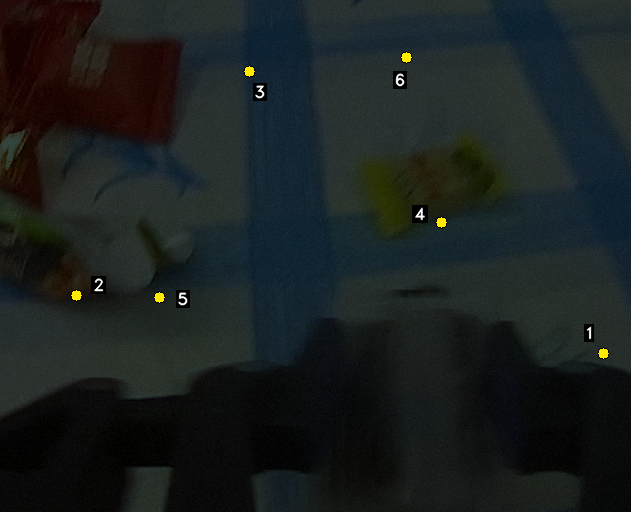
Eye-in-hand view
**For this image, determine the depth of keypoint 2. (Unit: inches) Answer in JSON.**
{"value_in": 8.8}

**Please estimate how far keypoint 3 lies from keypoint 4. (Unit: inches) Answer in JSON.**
{"value_in": 4.2}

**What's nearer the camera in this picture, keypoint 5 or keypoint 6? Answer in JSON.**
{"value": "keypoint 5"}

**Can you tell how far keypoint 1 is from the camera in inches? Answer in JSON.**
{"value_in": 7.9}

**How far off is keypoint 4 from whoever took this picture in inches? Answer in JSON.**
{"value_in": 9.3}

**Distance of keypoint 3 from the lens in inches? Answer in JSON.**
{"value_in": 11.3}

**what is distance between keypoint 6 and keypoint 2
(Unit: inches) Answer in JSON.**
{"value_in": 6.4}

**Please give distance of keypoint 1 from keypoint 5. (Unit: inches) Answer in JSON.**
{"value_in": 5.4}

